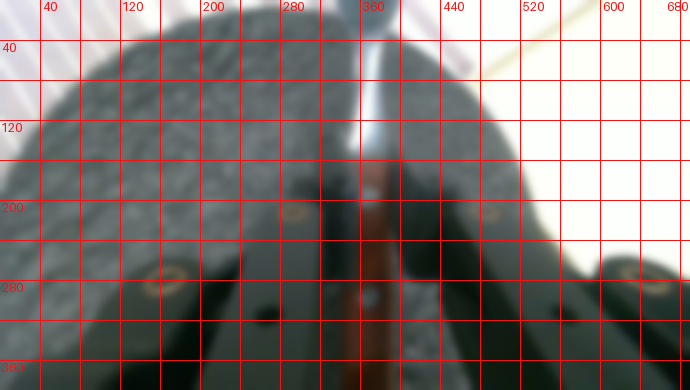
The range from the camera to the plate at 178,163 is 5.8 in.
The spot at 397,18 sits 7.8 in from the camera.
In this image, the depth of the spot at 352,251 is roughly 3.5 in.
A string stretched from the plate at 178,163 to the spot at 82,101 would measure 1.8 in.
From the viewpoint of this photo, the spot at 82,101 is 5.6 in away.
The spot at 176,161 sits 5.8 in from the camera.
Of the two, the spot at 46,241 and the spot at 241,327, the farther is the spot at 46,241.
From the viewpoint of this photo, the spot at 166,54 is 6.0 in away.
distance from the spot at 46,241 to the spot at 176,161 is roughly 2.2 in
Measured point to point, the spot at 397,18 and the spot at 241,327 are 7.7 in apart.
